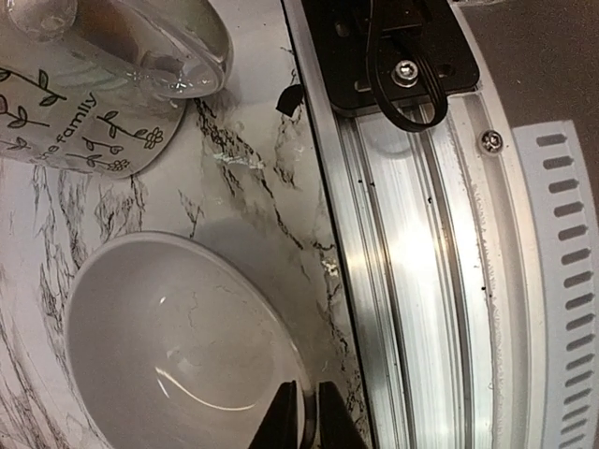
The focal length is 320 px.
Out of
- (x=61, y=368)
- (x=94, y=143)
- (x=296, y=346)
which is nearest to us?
(x=94, y=143)

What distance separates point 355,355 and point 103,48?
0.509 feet

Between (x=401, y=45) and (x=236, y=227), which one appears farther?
(x=236, y=227)

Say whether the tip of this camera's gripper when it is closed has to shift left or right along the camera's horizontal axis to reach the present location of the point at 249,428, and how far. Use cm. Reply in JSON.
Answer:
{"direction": "left", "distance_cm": 2.7}

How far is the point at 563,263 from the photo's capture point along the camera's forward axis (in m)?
0.11

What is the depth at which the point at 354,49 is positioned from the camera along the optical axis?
126 mm

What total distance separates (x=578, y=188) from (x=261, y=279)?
157mm

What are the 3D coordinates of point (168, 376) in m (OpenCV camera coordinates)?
(-0.068, 0.072, 0.136)

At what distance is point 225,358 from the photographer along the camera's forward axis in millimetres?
134

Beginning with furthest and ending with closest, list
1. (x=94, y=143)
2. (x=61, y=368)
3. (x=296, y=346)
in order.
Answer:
(x=61, y=368) > (x=296, y=346) > (x=94, y=143)

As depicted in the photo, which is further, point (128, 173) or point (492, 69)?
point (128, 173)

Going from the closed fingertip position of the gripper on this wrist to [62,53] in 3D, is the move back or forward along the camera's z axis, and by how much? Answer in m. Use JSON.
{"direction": "back", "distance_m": 0.026}

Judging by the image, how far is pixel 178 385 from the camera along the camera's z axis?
5.31 inches

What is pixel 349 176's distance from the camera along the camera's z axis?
0.13 m

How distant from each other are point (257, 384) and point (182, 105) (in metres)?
0.14

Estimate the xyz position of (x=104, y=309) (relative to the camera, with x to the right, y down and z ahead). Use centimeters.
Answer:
(-8.9, 3.5, 11.8)

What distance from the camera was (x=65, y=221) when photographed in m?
0.17

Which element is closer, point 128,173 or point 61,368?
point 128,173

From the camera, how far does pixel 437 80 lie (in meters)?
0.11

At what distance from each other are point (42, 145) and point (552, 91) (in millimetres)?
224

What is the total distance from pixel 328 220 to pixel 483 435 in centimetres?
13.2

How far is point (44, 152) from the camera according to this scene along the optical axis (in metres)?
0.09

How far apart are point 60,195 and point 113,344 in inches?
4.75

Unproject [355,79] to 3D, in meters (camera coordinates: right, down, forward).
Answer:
(0.022, -0.066, 0.126)

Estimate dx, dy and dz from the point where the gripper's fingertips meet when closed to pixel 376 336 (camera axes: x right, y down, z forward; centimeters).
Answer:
(3.0, -0.8, 3.6)

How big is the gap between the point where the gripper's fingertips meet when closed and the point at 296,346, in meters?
0.04

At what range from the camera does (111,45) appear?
7.9cm
